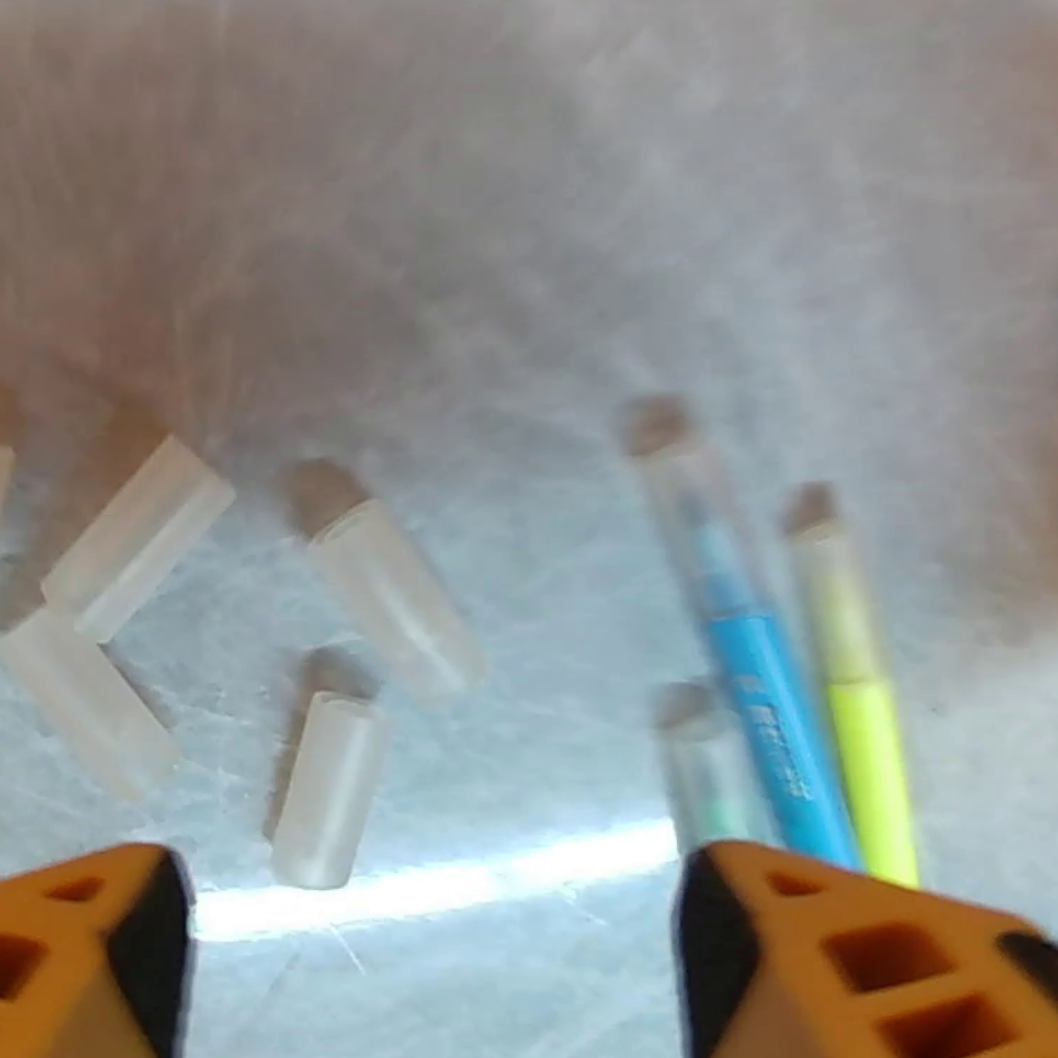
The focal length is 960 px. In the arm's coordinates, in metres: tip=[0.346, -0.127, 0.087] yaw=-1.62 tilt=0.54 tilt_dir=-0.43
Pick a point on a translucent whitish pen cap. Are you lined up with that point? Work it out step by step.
Translucent whitish pen cap: at (336, 774)
Spot straight below the gripper: (263, 667)
Offset right in the picture ≈ 0.014 m
Offset up in the picture ≈ -0.022 m
Picture right, in the arm's axes = (cos(yaw), sin(yaw)) = (cos(-1.62), sin(-1.62)) = (-0.049, -0.999)
Picture up, in the arm's axes = (-sin(yaw), cos(yaw)) = (0.999, -0.049)
Move = offset right × picture right + offset up × picture up = 0.014 × (-0.049, -0.999) + (-0.022) × (0.999, -0.049) = (-0.023, -0.013) m
Goal = tip + move = (0.346, -0.127) + (-0.023, -0.013) = (0.323, -0.140) m
Length of the move = √((-0.023)² + (-0.013)²) = 0.026 m
Lined up (within 0.02 m)? 0.026 ≥ 0.02, so no
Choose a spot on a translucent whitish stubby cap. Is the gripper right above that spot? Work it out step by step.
Translucent whitish stubby cap: at (380, 576)
Spot straight below the gripper: (263, 667)
Offset right in the picture ≈ 0.022 m
Offset up in the picture ≈ 0.016 m
Picture right, in the arm's axes = (cos(yaw), sin(yaw)) = (cos(-1.62), sin(-1.62)) = (-0.049, -0.999)
Picture up, in the arm's axes = (-sin(yaw), cos(yaw)) = (0.999, -0.049)
Move = offset right × picture right + offset up × picture up = 0.022 × (-0.049, -0.999) + 0.016 × (0.999, -0.049) = (0.015, -0.023) m
Goal = tip + move = (0.346, -0.127) + (0.015, -0.023) = (0.361, -0.150) m
Length of the move = √(0.015² + (-0.023)²) = 0.027 m
Lined up (within 0.02 m)? 0.027 ≥ 0.02, so no
